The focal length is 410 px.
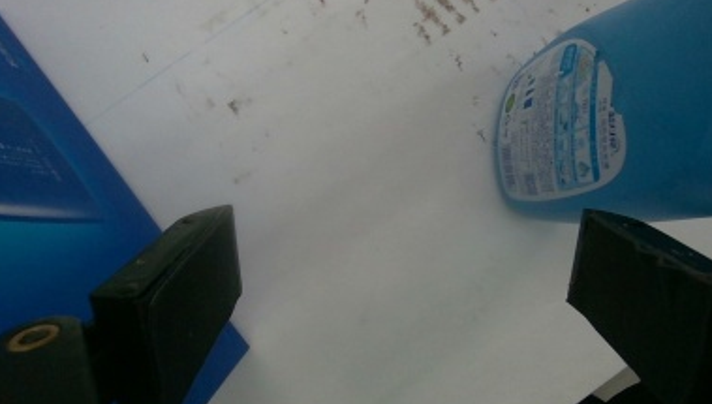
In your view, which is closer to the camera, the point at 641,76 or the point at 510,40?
the point at 641,76

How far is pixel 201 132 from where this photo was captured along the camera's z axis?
0.764 ft

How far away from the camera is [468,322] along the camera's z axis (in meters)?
0.24

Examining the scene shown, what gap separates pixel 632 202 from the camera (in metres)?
0.14

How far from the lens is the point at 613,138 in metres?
0.13

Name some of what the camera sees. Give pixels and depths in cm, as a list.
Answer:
- blue bottle (662, 96): 11.4 cm

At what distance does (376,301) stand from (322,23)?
0.16m

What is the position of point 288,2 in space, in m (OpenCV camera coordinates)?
(-0.039, -0.115, 0.233)

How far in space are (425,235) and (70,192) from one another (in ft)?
0.58

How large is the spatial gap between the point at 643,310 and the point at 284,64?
209 mm

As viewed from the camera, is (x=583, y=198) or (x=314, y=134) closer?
(x=583, y=198)

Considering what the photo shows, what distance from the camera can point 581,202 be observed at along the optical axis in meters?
0.16

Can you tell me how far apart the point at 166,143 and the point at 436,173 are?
156 millimetres

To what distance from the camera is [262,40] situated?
0.764 feet

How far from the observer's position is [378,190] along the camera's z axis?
23.4 centimetres

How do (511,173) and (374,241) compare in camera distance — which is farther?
(374,241)

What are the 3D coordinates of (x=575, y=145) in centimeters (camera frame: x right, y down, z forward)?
(8.4, -2.2, 15.4)

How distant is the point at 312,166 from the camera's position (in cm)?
23.4
